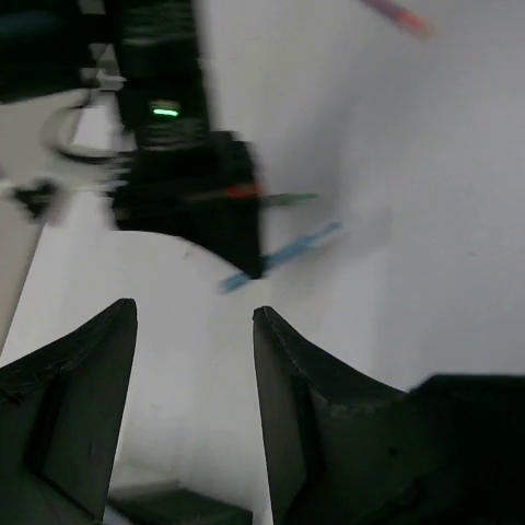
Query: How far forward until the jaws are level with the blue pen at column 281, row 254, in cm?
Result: 14.1 centimetres
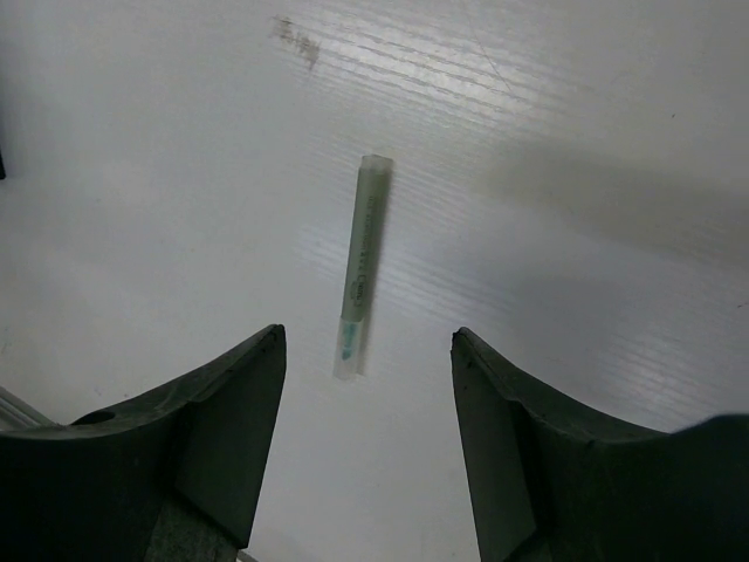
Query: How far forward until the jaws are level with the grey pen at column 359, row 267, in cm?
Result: 6.5 centimetres
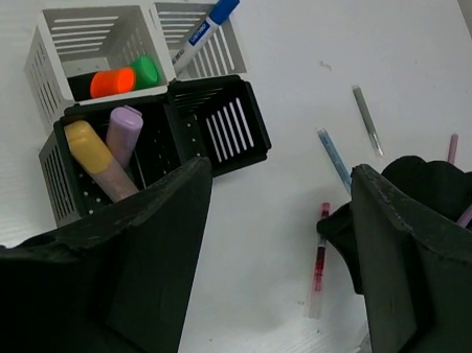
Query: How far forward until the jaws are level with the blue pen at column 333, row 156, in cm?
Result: 25.0 centimetres
